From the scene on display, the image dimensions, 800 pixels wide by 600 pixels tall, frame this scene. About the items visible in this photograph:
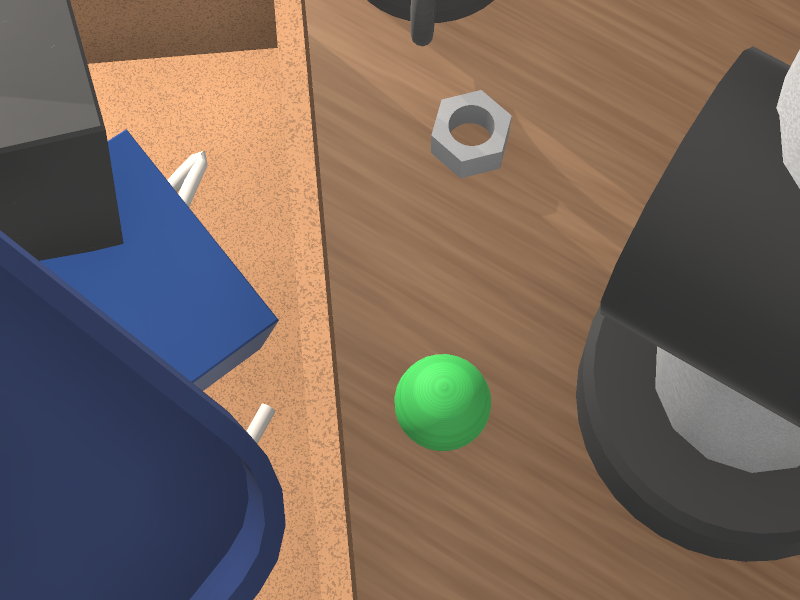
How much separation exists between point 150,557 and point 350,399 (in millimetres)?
143

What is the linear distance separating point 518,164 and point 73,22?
23.2 centimetres

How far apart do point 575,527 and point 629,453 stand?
0.148 feet

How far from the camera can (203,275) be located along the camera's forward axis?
0.653 metres

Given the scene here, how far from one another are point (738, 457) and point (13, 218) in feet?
0.952

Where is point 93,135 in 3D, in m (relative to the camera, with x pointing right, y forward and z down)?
(-0.106, 0.563, -0.057)

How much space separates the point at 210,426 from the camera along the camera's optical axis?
531mm

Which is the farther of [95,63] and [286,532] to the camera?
[95,63]

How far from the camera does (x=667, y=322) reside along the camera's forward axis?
20.97 inches

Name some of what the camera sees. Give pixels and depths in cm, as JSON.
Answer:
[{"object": "ball", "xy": [442, 402], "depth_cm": 64.9}]

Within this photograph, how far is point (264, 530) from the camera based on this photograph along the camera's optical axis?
53.7 cm

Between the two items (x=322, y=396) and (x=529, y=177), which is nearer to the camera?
(x=322, y=396)

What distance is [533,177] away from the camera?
0.730m

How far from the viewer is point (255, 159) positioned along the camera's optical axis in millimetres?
730

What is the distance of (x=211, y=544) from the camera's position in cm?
57.8

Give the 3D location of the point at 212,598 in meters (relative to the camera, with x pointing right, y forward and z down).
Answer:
(-0.064, 0.553, 0.101)

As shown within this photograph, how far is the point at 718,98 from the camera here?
20.26 inches

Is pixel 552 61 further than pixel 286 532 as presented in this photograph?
Yes
